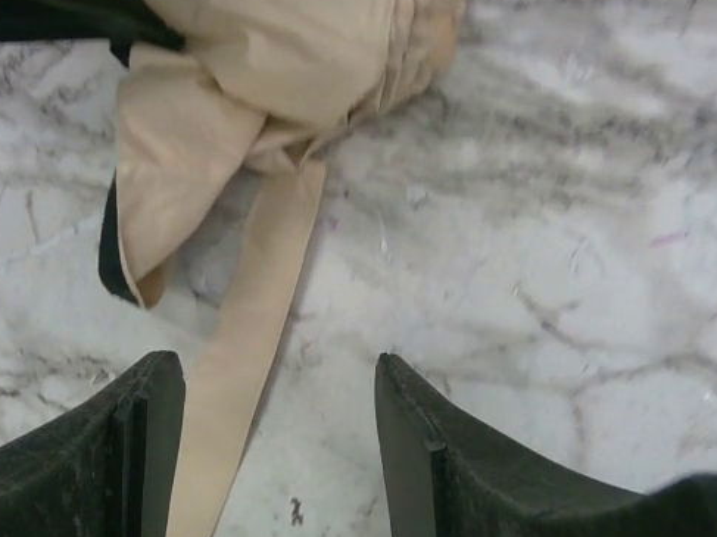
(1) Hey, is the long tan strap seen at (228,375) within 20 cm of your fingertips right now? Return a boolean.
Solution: true
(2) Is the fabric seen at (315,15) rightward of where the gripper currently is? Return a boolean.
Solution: true
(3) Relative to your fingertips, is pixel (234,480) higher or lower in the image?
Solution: lower
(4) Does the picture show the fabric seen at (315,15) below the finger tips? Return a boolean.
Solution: false
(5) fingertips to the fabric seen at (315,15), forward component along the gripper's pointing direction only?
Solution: 10.4 cm
